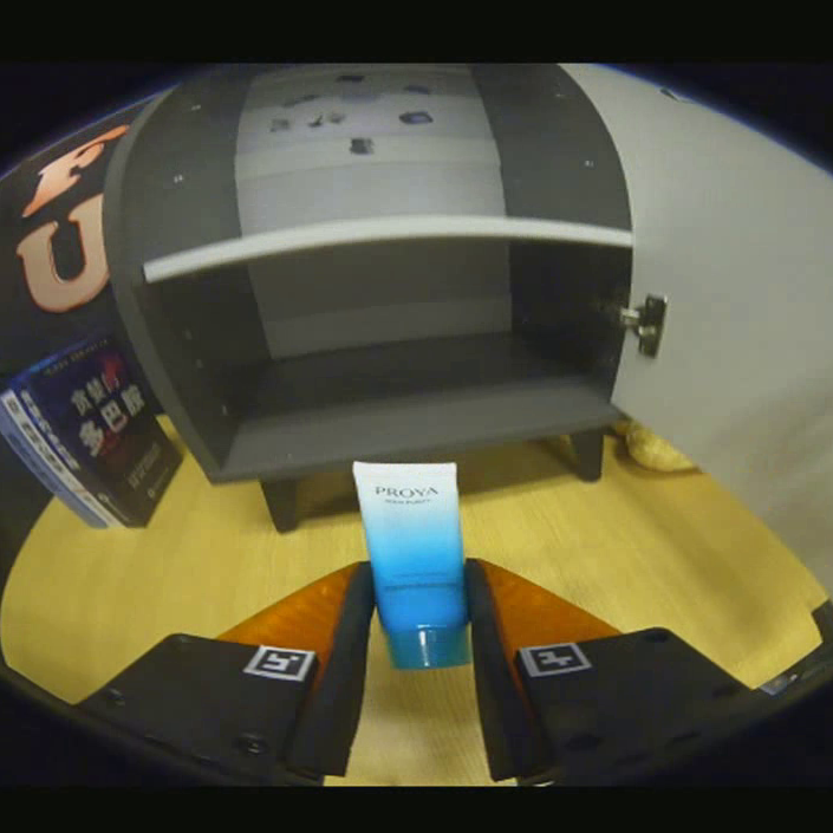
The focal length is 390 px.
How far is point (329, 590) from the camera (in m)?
0.128
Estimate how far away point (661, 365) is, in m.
0.320
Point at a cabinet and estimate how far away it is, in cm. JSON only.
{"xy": [385, 391], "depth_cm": 50.0}
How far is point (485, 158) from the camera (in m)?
0.474
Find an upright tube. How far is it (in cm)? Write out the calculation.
Position in the image: (412, 557)
Endpoints: (372, 568), (464, 559)
Size in the image = √((464 − 372)² + (568 − 559)²) = 92 px
Real size ≈ 3.6 cm
Distance = focal length × real size / size in the image = 390 × 3.6 / 92 = 15.3 cm
